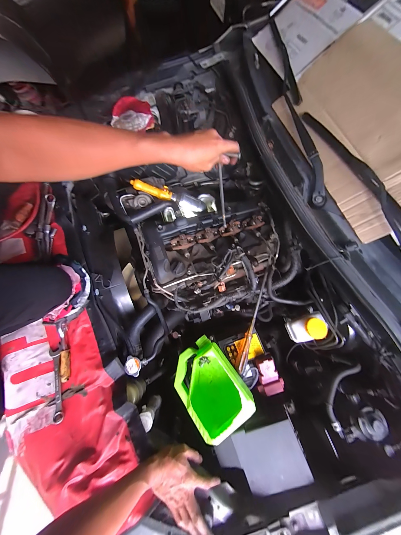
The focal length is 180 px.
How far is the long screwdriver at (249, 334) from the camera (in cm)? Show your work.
Edges: (265, 273), (240, 375)
Real size across the line of sight ≈ 33.3 cm
Size in the image = sqrt((265 - 240)^2 + (375 - 273)^2) = 105 px
Depth = focal length * real size / size in the image = 180 * 33.3 / 105 = 57.1 cm
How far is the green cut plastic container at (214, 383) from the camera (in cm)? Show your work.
Edges: (183, 351), (237, 428)
Real size across the line of sight ≈ 26.5 cm
Size in the image = sqrt((237 - 183)^2 + (428 - 351)^2) = 94 px
Depth = focal length * real size / size in the image = 180 * 26.5 / 94 = 50.7 cm
